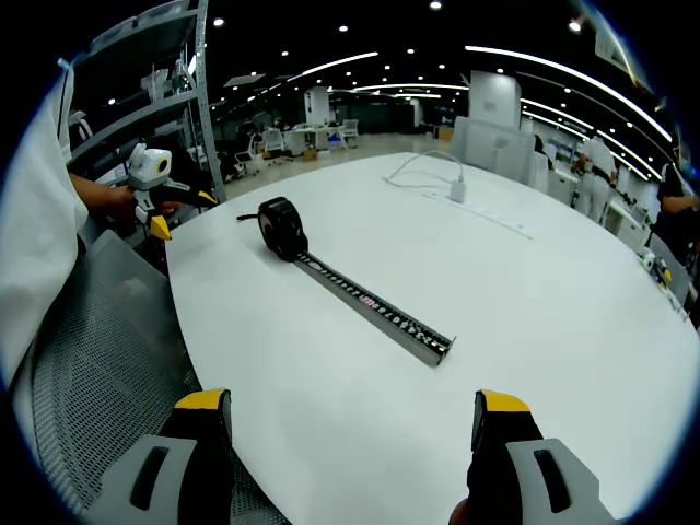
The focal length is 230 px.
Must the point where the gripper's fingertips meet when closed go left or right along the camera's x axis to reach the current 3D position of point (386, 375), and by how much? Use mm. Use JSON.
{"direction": "right", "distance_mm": 26}

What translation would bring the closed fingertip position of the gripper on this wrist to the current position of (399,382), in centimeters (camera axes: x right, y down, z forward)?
(3.7, 3.0, 6.1)

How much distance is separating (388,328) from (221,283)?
23.3cm

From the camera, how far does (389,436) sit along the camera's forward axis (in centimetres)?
14.9

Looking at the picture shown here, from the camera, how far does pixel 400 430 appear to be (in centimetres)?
15.2

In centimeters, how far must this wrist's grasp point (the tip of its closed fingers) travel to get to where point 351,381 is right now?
7.0

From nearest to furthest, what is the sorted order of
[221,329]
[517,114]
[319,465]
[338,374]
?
[319,465] → [338,374] → [221,329] → [517,114]

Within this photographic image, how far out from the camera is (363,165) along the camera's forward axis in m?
0.722

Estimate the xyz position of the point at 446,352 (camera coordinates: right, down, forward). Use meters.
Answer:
(0.085, 0.068, 0.191)

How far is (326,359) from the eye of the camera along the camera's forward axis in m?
0.206

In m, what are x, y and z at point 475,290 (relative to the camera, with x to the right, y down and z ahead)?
(0.157, 0.016, 0.269)

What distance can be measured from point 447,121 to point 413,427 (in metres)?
5.901

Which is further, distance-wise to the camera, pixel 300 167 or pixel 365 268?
pixel 300 167

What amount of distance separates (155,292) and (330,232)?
1.035 feet

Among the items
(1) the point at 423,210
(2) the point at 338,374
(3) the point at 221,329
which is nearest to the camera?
(2) the point at 338,374

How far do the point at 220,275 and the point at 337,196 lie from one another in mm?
315

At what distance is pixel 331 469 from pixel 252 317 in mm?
181

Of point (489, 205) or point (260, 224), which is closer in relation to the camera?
point (260, 224)

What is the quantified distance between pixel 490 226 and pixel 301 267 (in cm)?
37.1

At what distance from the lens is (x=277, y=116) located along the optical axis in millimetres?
4406

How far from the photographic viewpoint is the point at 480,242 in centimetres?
35.6

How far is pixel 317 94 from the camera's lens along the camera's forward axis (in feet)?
13.987

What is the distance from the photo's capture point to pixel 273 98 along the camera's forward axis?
408.5cm

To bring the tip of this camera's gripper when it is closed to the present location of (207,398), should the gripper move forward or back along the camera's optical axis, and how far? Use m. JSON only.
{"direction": "back", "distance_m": 0.042}

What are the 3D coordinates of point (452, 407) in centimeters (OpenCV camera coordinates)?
(8.5, 11.1, 16.3)

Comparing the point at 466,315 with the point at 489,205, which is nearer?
the point at 466,315

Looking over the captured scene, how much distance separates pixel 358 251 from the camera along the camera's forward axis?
0.337m
